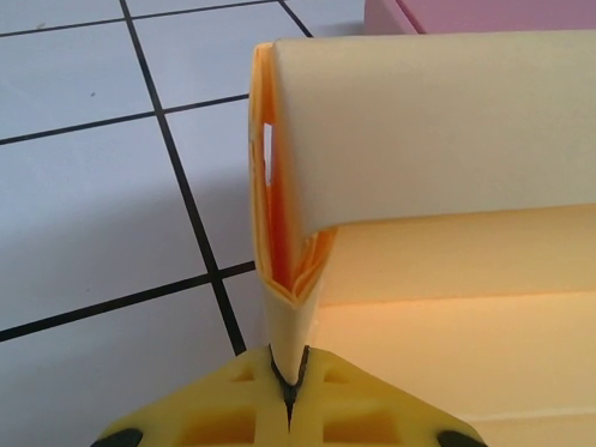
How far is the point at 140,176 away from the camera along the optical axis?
0.644 feet

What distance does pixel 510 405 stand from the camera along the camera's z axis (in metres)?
0.14

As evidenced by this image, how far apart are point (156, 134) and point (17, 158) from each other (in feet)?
0.20

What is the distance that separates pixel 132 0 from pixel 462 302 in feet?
0.90

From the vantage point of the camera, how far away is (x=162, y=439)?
6.3 centimetres

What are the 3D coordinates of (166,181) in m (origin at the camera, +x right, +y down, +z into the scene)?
(-0.055, -0.018, 0.196)

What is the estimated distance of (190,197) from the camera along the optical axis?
0.625 feet

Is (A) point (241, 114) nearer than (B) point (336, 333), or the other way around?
(B) point (336, 333)

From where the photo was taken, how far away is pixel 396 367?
0.486ft

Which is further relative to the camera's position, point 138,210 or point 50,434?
point 138,210

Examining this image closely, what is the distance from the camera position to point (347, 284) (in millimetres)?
150

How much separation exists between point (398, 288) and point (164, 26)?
0.22 m

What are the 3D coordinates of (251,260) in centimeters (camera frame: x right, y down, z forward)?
(-1.7, 1.3, 17.3)

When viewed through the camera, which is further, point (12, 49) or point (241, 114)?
point (12, 49)

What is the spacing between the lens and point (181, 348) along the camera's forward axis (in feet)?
0.49

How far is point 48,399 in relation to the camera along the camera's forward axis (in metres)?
0.14

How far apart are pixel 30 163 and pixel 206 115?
80mm
